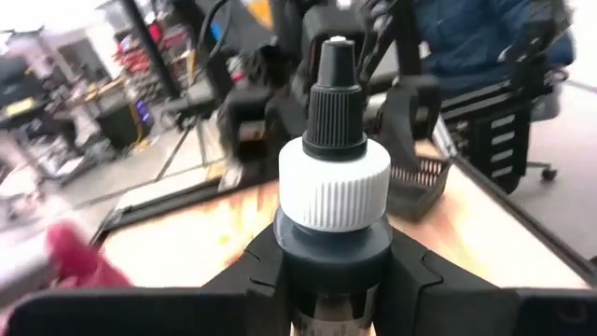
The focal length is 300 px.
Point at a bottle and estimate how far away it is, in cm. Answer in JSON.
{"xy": [332, 230], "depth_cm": 7.3}
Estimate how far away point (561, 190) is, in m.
1.474
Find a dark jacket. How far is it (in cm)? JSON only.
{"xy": [469, 28], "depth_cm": 117.9}
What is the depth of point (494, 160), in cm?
66.1
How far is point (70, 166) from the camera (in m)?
3.855
